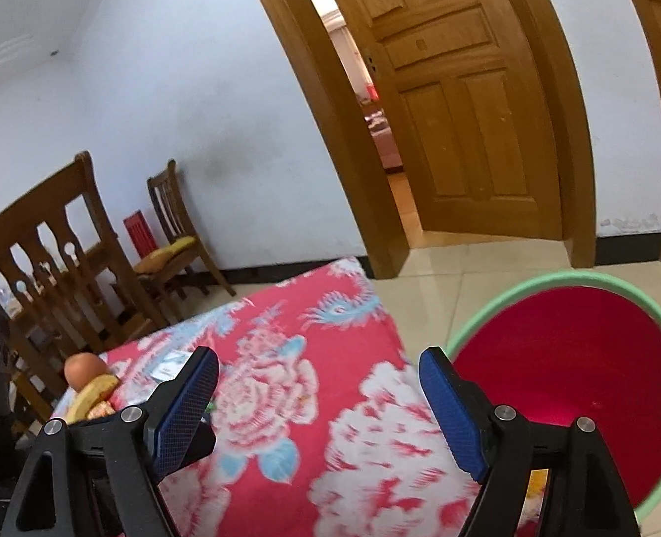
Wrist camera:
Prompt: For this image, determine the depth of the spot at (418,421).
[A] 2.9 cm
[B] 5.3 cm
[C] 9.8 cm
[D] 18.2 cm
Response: D

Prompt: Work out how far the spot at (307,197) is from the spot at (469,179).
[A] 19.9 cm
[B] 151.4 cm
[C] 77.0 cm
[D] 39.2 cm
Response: C

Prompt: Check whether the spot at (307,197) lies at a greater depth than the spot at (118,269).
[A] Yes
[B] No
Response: A

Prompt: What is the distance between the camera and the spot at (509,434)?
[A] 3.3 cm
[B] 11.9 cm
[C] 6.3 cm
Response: C

